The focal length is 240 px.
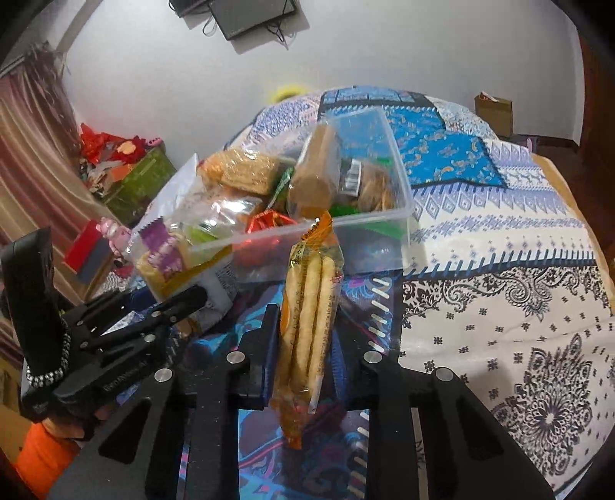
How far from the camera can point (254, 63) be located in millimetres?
951

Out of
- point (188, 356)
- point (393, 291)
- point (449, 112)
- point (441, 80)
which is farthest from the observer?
point (441, 80)

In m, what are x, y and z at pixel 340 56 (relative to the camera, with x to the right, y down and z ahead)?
(0.201, -1.001, 0.877)

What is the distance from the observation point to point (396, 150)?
154 mm

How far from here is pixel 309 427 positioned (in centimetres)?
12.3

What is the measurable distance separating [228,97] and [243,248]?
1.37 meters

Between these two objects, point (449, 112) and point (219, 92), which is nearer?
point (449, 112)

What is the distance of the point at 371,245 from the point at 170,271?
0.14 m

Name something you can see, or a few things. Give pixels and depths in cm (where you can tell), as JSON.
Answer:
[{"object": "red box", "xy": [87, 246]}, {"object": "bedspread", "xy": [500, 269], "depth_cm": 13.4}]

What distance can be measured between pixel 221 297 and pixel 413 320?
0.502ft

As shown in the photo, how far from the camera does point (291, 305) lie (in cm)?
10.1

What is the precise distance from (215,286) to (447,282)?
184 millimetres

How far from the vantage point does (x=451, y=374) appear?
6.2 centimetres

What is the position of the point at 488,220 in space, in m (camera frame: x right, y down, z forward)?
(0.164, -0.030, 0.159)

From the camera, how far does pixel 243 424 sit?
134 millimetres

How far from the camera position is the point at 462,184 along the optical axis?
7.81 inches

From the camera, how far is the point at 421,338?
13.3 centimetres

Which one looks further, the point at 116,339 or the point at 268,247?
the point at 268,247
